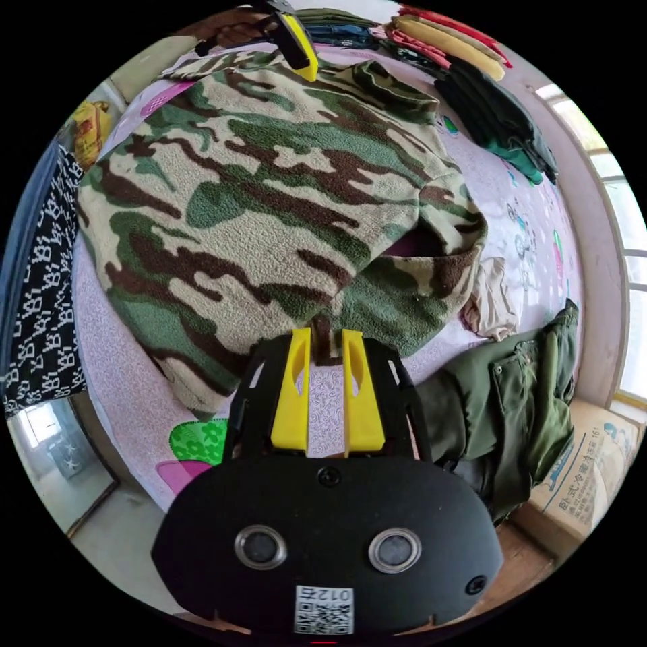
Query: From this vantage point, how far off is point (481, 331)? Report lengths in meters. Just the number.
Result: 0.255
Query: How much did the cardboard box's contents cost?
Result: Can't tell from the photo.
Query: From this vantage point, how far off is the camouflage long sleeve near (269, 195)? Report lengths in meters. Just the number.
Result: 0.182
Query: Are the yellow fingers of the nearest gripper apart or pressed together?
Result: They are apart, with a gap between them.
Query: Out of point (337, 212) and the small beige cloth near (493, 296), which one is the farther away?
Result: small beige cloth near (493, 296)
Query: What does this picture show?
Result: A black and yellow gripper reaches toward a camouflage fleece garment spread on a light patterned surface, with other clothes around it and a second gripper at the far side.
